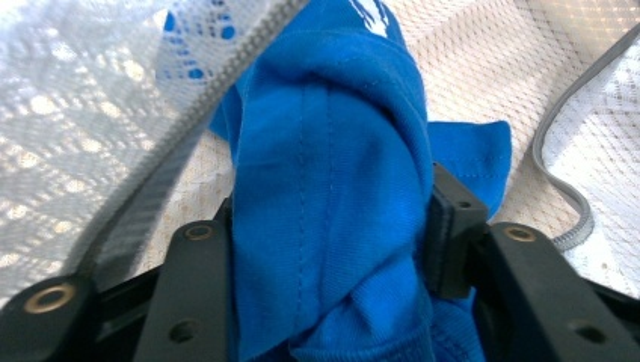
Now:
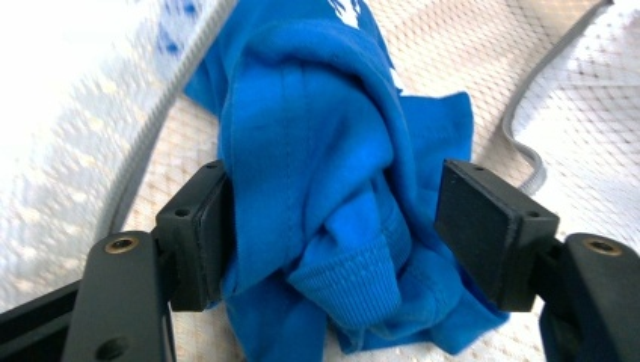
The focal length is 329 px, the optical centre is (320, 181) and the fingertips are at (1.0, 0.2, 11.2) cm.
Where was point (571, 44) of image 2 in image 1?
[609, 66]
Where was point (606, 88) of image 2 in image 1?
out of view
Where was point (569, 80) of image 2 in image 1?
[605, 104]
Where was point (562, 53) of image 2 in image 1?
[599, 75]
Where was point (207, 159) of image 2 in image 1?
[226, 185]
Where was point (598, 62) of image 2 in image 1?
[637, 86]
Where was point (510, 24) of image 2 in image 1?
[537, 40]
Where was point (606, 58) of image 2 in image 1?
out of view
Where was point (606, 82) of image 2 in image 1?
out of view
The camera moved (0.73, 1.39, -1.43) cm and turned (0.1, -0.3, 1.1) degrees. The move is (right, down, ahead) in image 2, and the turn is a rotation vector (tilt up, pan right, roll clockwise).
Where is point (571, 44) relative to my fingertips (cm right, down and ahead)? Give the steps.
In image 1: (609, 66)
Lens distortion: small
Without the rotation = (609, 66) rotated by (-0.1, 0.3, -1.1) degrees = (610, 61)
Parallax in x = 610 − 571 = 39 px
Pixels from centre = 610 − 320 = 290 px
Depth = (focal length × move right − pixels from centre × move ahead) ÷ parallax = (329 × 0.73 − 290 × (-1.43)) ÷ 39 = (240.17 − (-414.7)) ÷ 39 = 654.87 ÷ 39 = 16.8 cm
Right of the camera ≈ 13.0 cm
Down from the camera ≈ -7.1 cm
Offset = (right, down, depth) − fingertips = (13.0, -7.1, 16.8) − (1.0, 0.2, 11.2) = (12.0, -7.3, 5.6) cm
Between the fingers? no
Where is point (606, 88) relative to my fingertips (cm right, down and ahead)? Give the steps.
In image 1: out of view, so can't triangulate
Depth ≈ 17.7 cm
Right of the camera ≈ 15.6 cm
Down from the camera ≈ -5.1 cm
Offset = (right, down, depth) − fingertips = (15.6, -5.1, 17.7) − (1.0, 0.2, 11.2) = (14.6, -5.3, 6.5) cm
Between the fingers? no
